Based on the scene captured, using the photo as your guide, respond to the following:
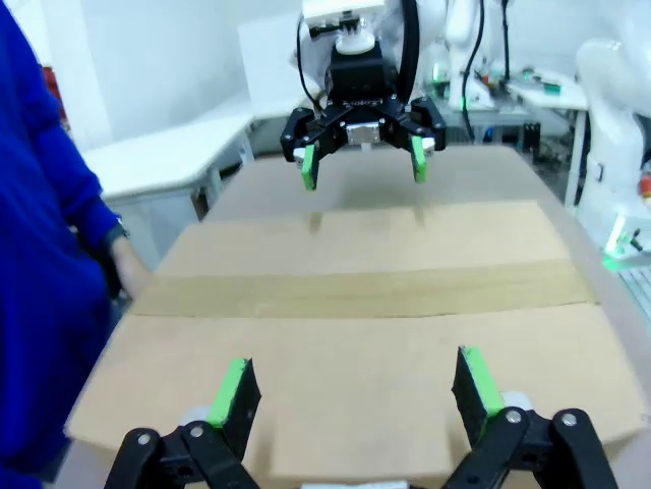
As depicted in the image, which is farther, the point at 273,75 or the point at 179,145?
the point at 273,75

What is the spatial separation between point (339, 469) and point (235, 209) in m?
0.52

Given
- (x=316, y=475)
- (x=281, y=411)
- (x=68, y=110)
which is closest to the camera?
(x=316, y=475)

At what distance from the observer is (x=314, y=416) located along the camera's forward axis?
17.9 cm

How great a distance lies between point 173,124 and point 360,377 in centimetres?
211.1

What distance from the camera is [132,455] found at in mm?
80

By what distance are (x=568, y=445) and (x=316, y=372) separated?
149mm

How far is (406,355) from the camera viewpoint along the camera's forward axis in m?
0.20

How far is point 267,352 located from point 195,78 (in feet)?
7.70

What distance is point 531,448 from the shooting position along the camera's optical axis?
81 mm

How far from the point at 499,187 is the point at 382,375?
467 mm

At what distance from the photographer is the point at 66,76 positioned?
1315 millimetres

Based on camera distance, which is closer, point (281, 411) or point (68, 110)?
point (281, 411)

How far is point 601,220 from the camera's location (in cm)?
54.8

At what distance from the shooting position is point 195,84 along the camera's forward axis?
83.19 inches

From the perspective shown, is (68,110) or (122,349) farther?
(68,110)

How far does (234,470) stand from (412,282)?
0.19 m

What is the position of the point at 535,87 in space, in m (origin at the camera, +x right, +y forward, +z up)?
(1.091, 1.573, 0.844)

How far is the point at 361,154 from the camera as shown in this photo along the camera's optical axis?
742 millimetres

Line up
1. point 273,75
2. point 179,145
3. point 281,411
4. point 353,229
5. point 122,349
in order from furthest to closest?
point 273,75, point 179,145, point 353,229, point 122,349, point 281,411

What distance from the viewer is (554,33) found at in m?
2.32

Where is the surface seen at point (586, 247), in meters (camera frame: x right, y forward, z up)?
(0.344, 0.402, 0.004)

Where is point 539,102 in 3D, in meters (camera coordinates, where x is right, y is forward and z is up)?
(0.934, 1.335, 0.643)
